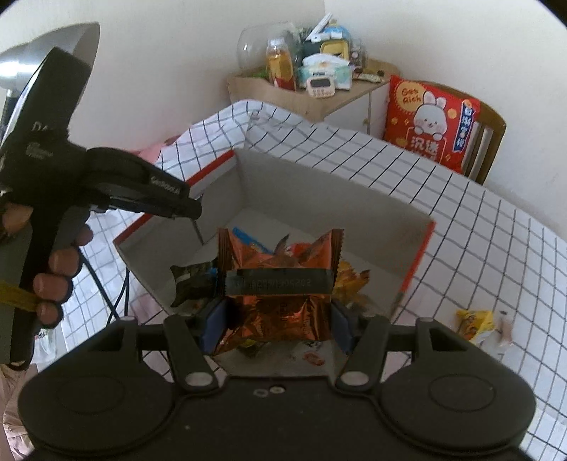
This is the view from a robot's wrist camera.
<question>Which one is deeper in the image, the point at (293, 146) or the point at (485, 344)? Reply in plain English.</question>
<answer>The point at (293, 146) is more distant.</answer>
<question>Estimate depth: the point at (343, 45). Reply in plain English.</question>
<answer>Close to 28.8in.</answer>
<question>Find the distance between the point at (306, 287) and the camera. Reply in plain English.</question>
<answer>The depth is 4.6in.</answer>
